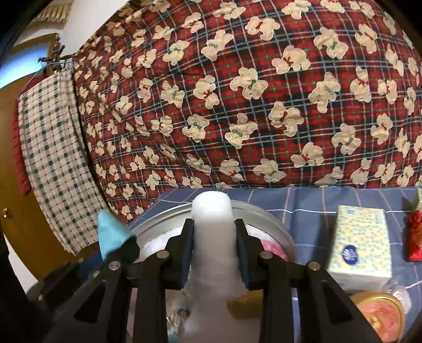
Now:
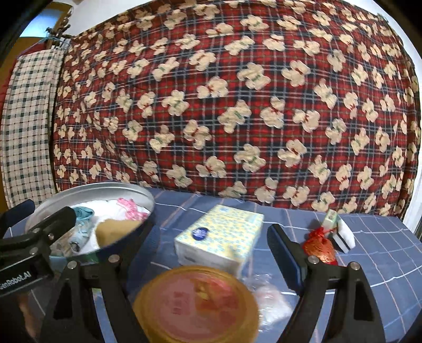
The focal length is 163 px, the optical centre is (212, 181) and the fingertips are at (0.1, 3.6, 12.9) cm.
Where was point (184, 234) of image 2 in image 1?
[334, 260]
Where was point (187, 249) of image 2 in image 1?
[339, 276]
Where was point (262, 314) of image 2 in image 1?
out of view
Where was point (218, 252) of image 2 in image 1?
[374, 273]
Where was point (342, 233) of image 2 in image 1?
out of view
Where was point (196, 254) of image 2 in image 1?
[349, 279]
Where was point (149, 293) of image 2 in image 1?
out of view
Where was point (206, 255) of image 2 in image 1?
[361, 278]
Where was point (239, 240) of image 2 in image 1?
[383, 251]
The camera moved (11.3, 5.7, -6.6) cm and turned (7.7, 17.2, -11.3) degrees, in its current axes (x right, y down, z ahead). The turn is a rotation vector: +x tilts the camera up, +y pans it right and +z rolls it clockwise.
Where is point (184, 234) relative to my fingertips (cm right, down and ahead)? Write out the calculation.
Match in image 1: (334, 260)
Lens distortion: too large to triangulate
Depth ~ 21.1 cm
Right of the camera ~ -3.9 cm
Down from the camera ~ 7.1 cm
Offset = (right, down, depth) - fingertips = (-3.9, 7.1, 21.1) - (0.1, 3.6, 12.9) = (-4.0, 3.5, 8.2) cm
If I closed now, would that point be between the fingertips? no
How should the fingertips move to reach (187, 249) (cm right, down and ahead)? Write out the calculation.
Match in image 1: (339, 276)
Lens distortion: too large to triangulate
Depth ~ 19.6 cm
Right of the camera ~ -3.2 cm
Down from the camera ~ 8.7 cm
Offset = (right, down, depth) - fingertips = (-3.2, 8.7, 19.6) - (0.1, 3.6, 12.9) = (-3.3, 5.1, 6.7) cm
If I closed now, would that point be between the fingertips? no
